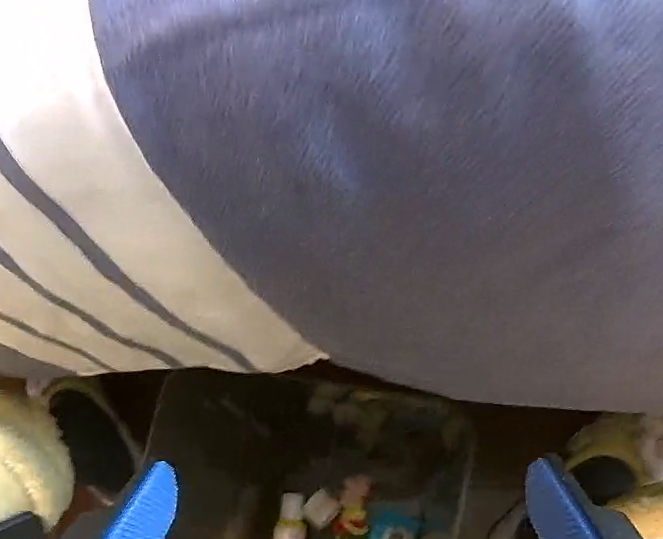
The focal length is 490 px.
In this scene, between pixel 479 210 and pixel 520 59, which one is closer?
pixel 520 59

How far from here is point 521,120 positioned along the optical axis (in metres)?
0.080

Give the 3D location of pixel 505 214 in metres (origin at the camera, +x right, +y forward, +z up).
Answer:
(0.036, 0.098, 0.012)

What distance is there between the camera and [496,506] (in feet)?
1.331

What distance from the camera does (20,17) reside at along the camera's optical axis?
0.083 meters

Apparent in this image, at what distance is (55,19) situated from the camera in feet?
0.271

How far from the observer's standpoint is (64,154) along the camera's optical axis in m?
0.106

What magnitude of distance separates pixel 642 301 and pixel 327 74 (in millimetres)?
101

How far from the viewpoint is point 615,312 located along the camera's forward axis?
12.4cm

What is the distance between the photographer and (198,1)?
0.077 metres

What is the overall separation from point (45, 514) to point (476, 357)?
15.64 inches

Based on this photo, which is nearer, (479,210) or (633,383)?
(479,210)

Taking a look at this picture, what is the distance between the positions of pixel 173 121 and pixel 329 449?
0.405 meters

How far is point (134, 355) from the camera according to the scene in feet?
0.849

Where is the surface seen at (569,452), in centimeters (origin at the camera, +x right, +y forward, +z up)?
(21.6, 38.2, -16.1)

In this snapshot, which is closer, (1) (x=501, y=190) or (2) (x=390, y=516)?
(1) (x=501, y=190)

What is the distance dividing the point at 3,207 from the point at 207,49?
9.2 centimetres
